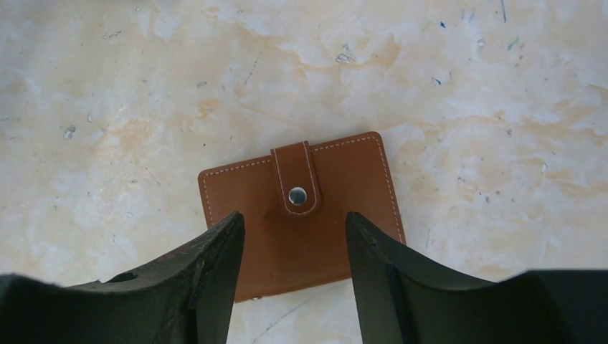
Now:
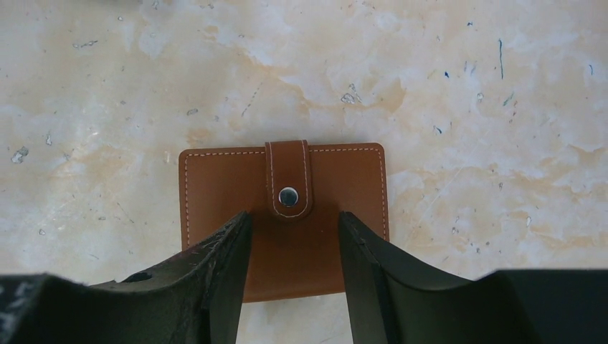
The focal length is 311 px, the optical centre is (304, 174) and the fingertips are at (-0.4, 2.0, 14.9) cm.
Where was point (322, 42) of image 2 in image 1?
[315, 8]
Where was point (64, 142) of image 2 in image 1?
[101, 119]
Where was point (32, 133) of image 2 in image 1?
[77, 113]
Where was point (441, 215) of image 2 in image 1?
[445, 165]
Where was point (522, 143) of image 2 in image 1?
[531, 87]
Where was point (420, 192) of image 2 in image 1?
[421, 143]
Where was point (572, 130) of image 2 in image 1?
[592, 68]
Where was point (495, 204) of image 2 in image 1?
[503, 152]
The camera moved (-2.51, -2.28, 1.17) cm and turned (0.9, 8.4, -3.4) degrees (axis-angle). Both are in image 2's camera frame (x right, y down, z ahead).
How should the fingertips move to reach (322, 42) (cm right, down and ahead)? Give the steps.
In image 1: (315, 8)
Lens distortion: small
Without the rotation = (315, 8) rotated by (-0.9, -8.4, 3.4) degrees = (279, 13)
Disparity in x = 279 - 322 = -43 px
Pixels from centre = 279 - 304 = -25 px
Depth = (focal length * move right - pixels from centre * move ahead) / disparity = (311 * (-2.51) - (-25) * 1.17) / (-43) = (-780.61 - (-29.25)) / (-43) = -751.36 / (-43) = 17.5 cm
Right of the camera = (x - centre x) * depth / focal length = (322 - 304) * 17.5 / 311 = 1.0 cm
Down from the camera = (y - centre y) * depth / focal length = (42 - 174) * 17.5 / 311 = -7.4 cm
Offset = (right, down, depth) - fingertips = (1.0, -7.4, 17.5) - (-0.4, 2.0, 14.9) = (1.4, -9.4, 2.6) cm
If I closed now, would that point be between the fingertips? no
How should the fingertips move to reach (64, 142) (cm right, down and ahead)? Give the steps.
In image 1: (101, 119)
Lens distortion: small
Without the rotation = (101, 119) rotated by (-0.9, -8.4, 3.4) degrees = (33, 103)
Disparity in y = 103 - 142 = -39 px
Pixels from centre = 103 - 174 = -71 px
Depth = (focal length * move down - pixels from centre * move ahead) / disparity = (311 * (-2.28) - (-71) * 1.17) / (-39) = (-709.08 - (-83.07)) / (-39) = -626.01 / (-39) = 16.1 cm
Right of the camera ~ -12.6 cm
Down from the camera ~ -1.6 cm
Offset = (right, down, depth) - fingertips = (-12.6, -1.6, 16.1) - (-0.4, 2.0, 14.9) = (-12.2, -3.6, 1.2) cm
If I closed now, would that point be between the fingertips? no
